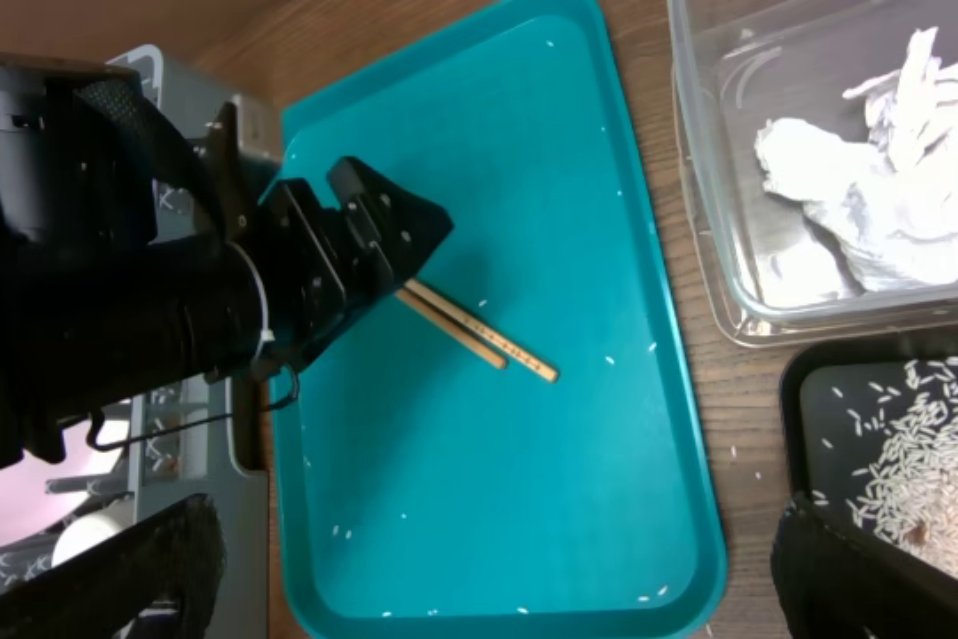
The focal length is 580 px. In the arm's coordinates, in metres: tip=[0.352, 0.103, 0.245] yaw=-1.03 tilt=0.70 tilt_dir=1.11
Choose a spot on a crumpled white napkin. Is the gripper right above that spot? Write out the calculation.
Crumpled white napkin: at (909, 160)
Where the gripper would land: (681, 442)
Gap right in the image ≈ 0.109 m
Gap up in the image ≈ 0.131 m
Image right, in the arm's axes = (cos(yaw), sin(yaw)) = (cos(-1.03), sin(-1.03)) = (0.515, -0.857)
Image up, in the arm's axes = (-sin(yaw), cos(yaw)) = (0.857, 0.515)
Move = gap right · image right + gap up · image up = 0.109 · (0.515, -0.857) + 0.131 · (0.857, 0.515) = (0.168, -0.026) m
Goal = tip + move = (0.352, 0.103) + (0.168, -0.026) = (0.520, 0.077) m
Distance to move = √(0.168² + (-0.026)²) = 0.170 m
Lined up (within 0.02 m)? 0.170 ≥ 0.02, so no
